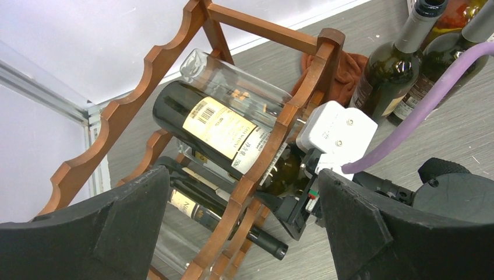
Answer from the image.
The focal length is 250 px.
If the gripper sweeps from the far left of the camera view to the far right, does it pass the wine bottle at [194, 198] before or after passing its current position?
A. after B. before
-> B
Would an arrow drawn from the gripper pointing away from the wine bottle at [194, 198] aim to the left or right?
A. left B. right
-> B
